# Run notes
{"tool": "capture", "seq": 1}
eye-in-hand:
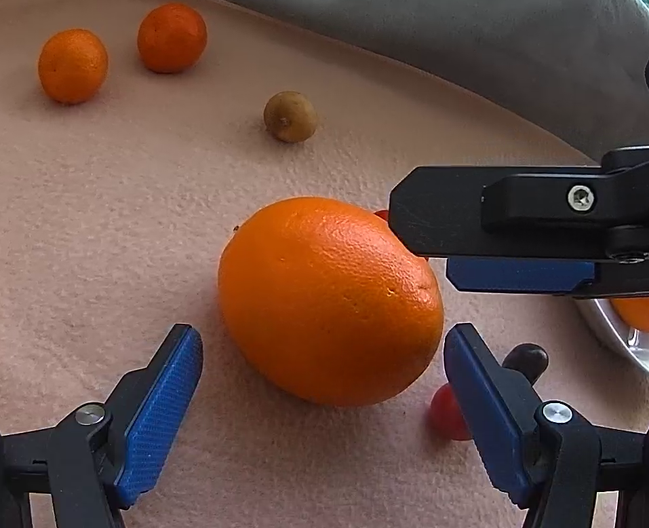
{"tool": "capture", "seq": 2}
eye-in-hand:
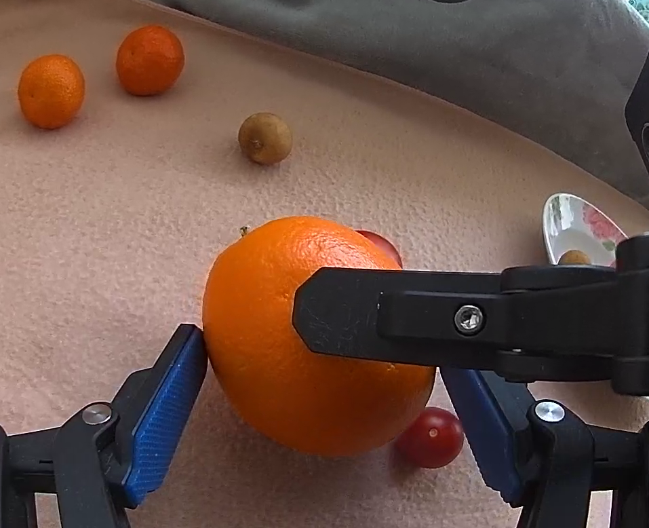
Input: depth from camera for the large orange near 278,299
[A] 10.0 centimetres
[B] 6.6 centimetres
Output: [A]
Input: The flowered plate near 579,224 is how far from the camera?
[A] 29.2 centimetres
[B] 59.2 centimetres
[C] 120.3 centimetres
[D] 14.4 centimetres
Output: [A]
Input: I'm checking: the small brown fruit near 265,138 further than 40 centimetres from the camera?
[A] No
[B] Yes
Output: [A]
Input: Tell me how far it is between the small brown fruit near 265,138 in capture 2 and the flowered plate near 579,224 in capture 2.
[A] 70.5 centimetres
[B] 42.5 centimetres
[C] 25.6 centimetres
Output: [C]
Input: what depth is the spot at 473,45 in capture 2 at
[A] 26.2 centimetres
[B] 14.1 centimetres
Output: [A]
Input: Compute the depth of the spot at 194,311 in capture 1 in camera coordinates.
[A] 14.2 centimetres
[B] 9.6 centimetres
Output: [A]
